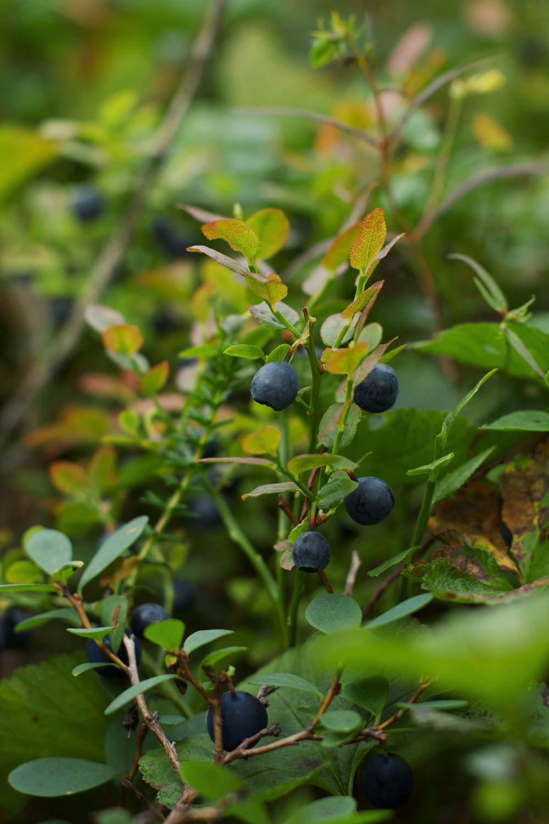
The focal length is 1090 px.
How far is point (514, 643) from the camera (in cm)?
10.8
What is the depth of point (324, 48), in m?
0.190
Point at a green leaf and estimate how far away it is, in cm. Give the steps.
Location: (274, 762)
Endpoints: (154, 785), (352, 708)
Size in pixels = sqrt((352 - 154)^2 + (785 - 708)^2) = 212 px
Physical size ≈ 2.9 cm
Distance = focal length * physical size / size in pixels = 1090 * 2.9 / 212 = 14.9 cm
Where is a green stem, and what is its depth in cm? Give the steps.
Location: (247, 550)
Endpoints: (206, 481), (284, 633)
Size in pixels = sqrt((284 - 206)^2 + (633 - 481)^2) = 171 px
Physical size ≈ 2.9 cm
Distance = focal length * physical size / size in pixels = 1090 * 2.9 / 171 = 18.5 cm
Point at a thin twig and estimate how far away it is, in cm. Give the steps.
Location: (312, 118)
Endpoints: (233, 110), (374, 138)
Size in pixels = sqrt((374 - 233)^2 + (138 - 110)^2) = 144 px
Physical size ≈ 2.7 cm
Distance = focal length * physical size / size in pixels = 1090 * 2.7 / 144 = 20.4 cm
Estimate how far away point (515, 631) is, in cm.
10.8
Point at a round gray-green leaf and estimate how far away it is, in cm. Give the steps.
Location: (59, 776)
Endpoints: (7, 779), (115, 773)
Size in pixels = sqrt((115 - 7)^2 + (779 - 773)^2) = 108 px
Physical size ≈ 1.5 cm
Distance = focal length * physical size / size in pixels = 1090 * 1.5 / 108 = 15.1 cm
